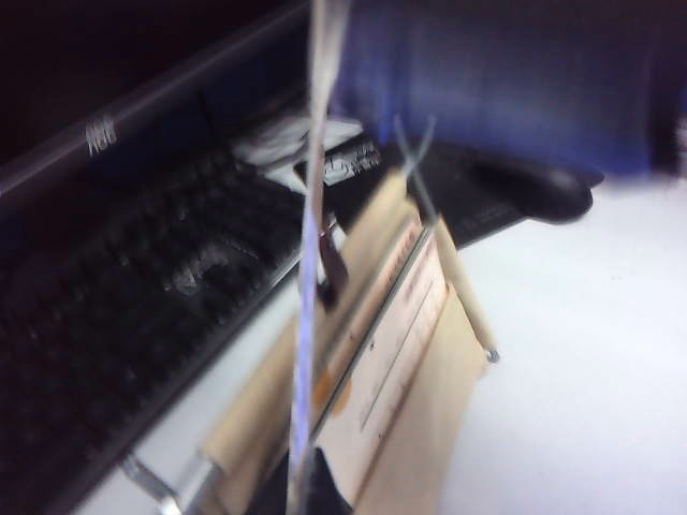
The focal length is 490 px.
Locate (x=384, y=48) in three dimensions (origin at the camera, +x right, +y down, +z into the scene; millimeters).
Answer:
(7, -45, 104)

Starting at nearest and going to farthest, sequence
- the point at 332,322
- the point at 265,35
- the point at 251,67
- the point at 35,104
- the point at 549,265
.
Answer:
the point at 332,322 < the point at 35,104 < the point at 549,265 < the point at 265,35 < the point at 251,67

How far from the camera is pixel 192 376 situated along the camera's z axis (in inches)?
13.24

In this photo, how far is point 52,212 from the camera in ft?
1.29

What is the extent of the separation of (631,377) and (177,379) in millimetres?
300

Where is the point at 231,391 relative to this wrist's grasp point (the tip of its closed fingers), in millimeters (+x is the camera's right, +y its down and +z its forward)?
(-75, 54, 244)

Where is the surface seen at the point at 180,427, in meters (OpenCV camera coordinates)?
(-0.113, 0.111, 0.323)

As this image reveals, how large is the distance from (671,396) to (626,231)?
0.16 m

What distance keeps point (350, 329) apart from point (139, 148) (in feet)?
1.13

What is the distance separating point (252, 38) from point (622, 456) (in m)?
0.42

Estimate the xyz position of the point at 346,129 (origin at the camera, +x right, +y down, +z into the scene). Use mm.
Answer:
(-8, -154, 577)

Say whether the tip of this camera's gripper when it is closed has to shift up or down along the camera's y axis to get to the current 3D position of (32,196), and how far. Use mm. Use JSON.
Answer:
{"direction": "up", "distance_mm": 76}

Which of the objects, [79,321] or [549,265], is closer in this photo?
[79,321]

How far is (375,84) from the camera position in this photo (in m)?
0.11

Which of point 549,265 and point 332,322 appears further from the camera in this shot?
point 549,265

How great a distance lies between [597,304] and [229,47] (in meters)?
0.36

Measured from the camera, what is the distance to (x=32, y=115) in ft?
0.95

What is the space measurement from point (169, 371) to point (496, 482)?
0.21 meters

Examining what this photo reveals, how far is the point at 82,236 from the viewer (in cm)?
39.7

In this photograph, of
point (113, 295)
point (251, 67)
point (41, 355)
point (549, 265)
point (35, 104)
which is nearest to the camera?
point (35, 104)

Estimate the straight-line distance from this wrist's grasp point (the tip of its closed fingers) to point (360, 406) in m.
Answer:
0.09

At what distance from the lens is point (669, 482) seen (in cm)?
27.6

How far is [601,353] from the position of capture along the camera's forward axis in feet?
1.11

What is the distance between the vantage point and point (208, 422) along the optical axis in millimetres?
324

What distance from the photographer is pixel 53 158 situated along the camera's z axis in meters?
0.30

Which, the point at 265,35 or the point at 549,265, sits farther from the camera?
the point at 265,35

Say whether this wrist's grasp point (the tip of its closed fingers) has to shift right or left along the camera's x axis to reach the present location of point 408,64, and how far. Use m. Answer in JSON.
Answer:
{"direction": "right", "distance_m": 0.021}
